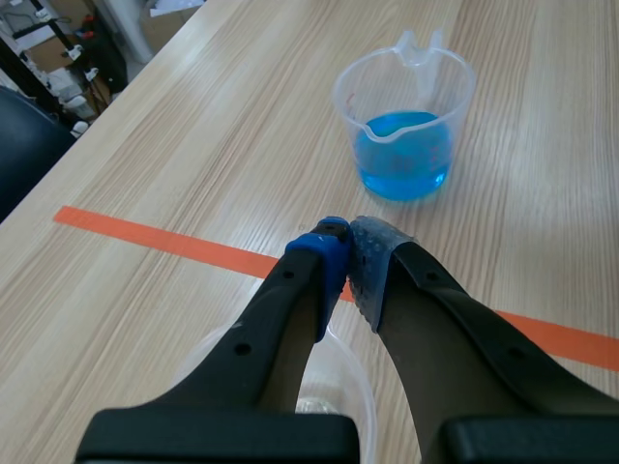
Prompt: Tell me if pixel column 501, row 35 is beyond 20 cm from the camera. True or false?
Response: true

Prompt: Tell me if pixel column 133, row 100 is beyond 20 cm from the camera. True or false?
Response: true

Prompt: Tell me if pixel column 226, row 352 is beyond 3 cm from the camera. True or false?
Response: true

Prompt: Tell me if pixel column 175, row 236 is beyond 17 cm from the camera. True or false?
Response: true

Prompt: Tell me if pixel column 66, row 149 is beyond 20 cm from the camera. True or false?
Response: true

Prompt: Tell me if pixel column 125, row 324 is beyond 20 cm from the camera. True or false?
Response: true

